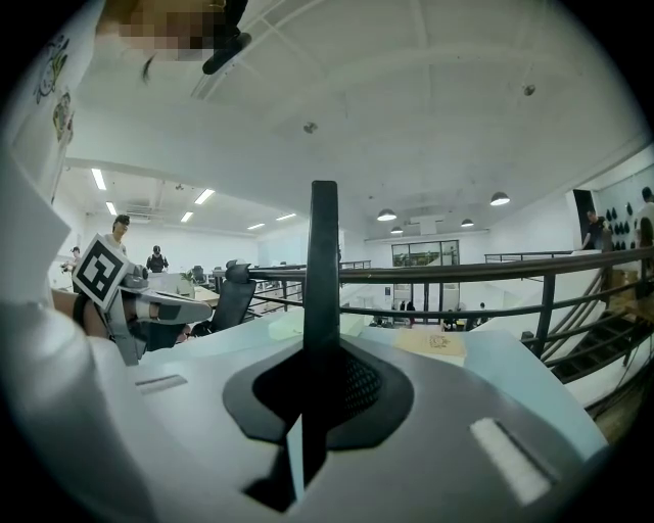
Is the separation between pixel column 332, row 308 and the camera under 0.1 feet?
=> No.
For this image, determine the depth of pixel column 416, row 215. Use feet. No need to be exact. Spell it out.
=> Seventeen feet.
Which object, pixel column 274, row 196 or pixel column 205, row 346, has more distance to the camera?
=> Pixel column 274, row 196.
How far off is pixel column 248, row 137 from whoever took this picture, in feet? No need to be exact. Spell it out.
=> Six feet.
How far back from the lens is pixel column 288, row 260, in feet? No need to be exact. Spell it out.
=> Nineteen feet.
